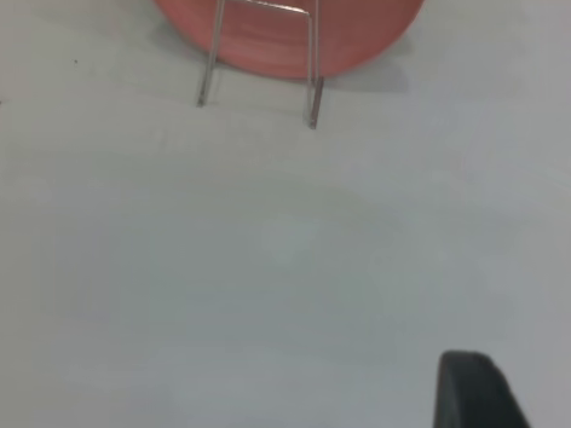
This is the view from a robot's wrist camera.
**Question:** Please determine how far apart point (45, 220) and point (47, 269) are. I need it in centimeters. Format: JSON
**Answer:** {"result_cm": 4}

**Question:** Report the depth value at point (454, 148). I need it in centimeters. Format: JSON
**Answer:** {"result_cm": 54}

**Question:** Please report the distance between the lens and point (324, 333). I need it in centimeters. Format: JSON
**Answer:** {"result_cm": 45}

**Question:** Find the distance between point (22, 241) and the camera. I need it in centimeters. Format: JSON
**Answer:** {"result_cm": 47}

